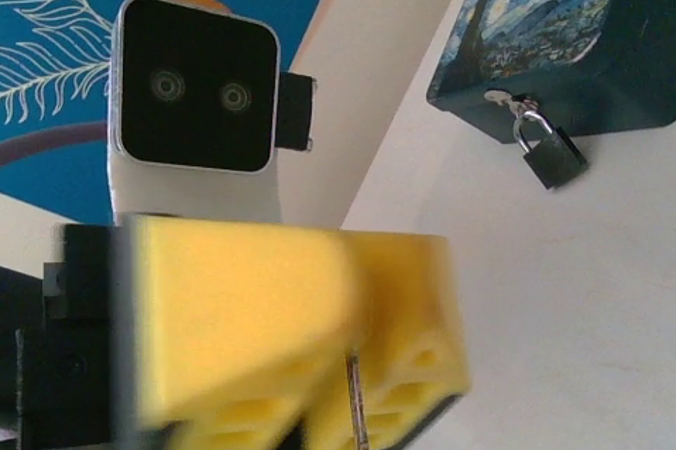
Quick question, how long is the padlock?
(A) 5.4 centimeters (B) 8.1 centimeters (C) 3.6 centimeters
A
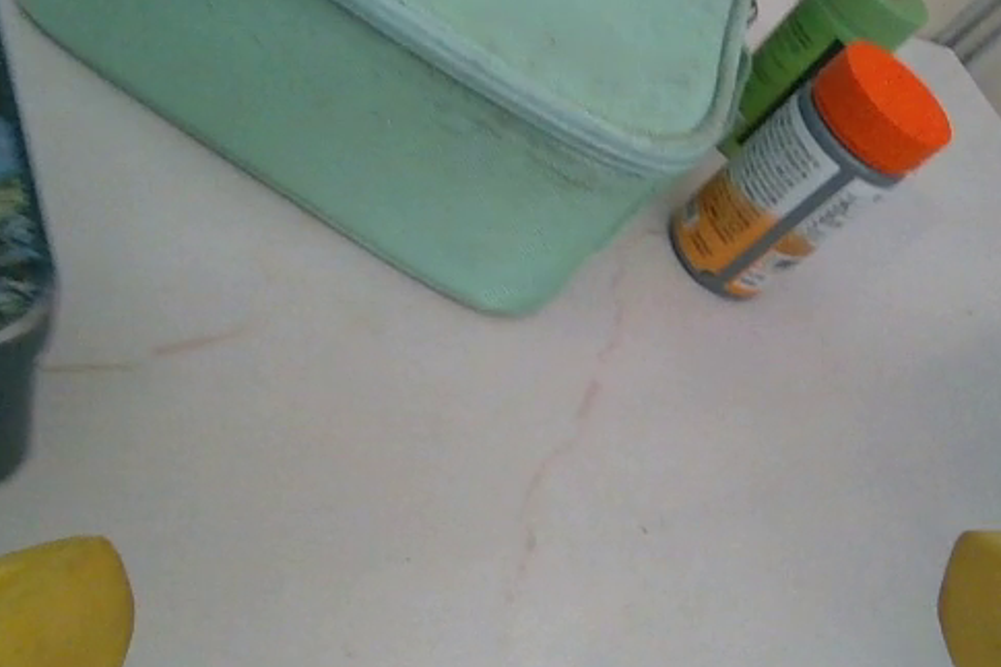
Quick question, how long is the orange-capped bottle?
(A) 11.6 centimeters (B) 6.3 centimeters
A
